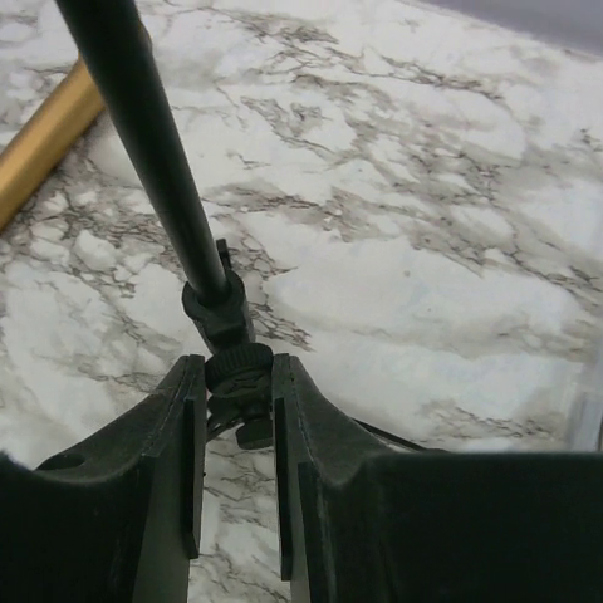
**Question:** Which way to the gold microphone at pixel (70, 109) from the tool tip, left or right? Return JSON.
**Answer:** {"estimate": "left"}

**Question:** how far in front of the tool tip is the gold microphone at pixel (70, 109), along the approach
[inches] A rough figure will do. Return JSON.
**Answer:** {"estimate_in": 10}

